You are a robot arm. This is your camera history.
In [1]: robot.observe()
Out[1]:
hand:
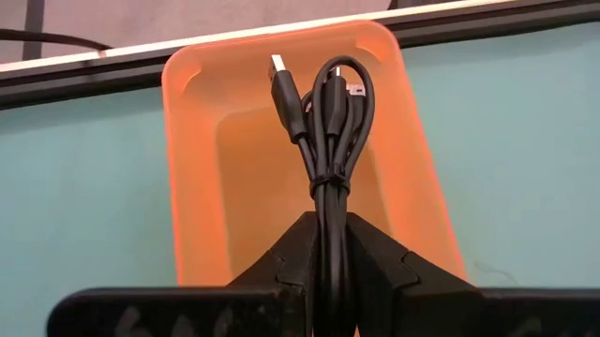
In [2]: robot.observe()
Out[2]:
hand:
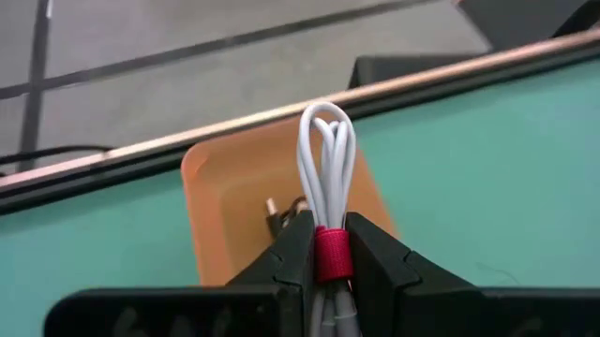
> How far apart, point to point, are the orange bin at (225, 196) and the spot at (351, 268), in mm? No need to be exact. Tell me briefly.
Roughly 211 mm.
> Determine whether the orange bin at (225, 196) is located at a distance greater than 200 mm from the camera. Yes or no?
Yes
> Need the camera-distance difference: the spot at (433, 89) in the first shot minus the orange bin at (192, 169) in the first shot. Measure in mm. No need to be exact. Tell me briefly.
Looks like 53 mm.
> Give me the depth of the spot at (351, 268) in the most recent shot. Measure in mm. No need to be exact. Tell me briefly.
Maybe 90 mm.
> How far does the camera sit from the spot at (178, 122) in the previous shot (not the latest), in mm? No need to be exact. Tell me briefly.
Close to 171 mm.
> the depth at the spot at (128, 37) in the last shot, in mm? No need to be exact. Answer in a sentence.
It's 1580 mm away.
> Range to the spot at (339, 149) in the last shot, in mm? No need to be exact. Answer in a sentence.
The spot at (339, 149) in the last shot sits about 110 mm away.
